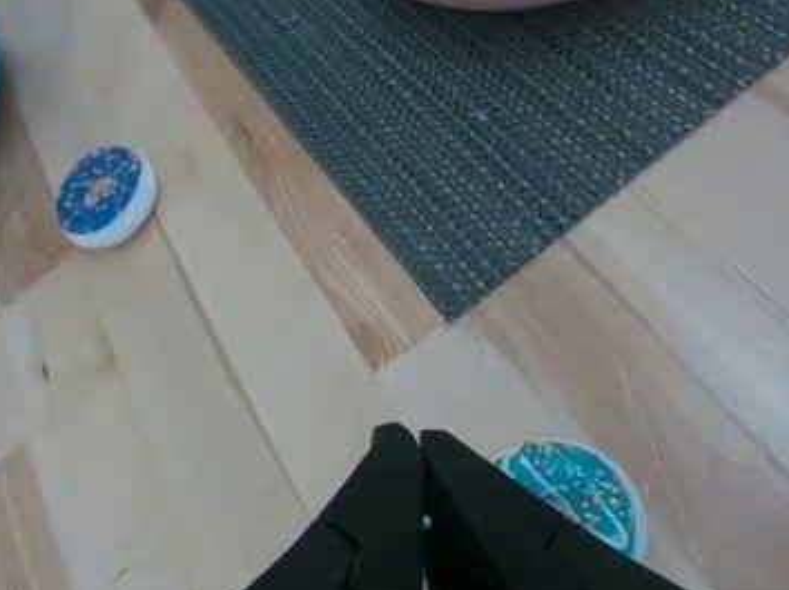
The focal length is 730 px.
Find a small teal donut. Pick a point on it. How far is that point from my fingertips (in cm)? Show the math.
Where the fingertips would meet: pixel (417, 455), depth: about 10.9 cm
Small teal donut: pixel (580, 493), depth: about 19.2 cm
Ahead = object depth - fingertip depth = 19.2 - 10.9 = 8.3 cm
Right of the fingertips: about 5.1 cm
Down from the fingertips: about 2.4 cm
Straight-line distance = sqrt(ahead^2 + right^2 + down^2) = sqrt(8.3^2 + 5.1^2 + 2.4^2) = 10.0 cm
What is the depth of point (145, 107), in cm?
35.8
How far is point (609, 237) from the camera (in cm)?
23.6
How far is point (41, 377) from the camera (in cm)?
31.5
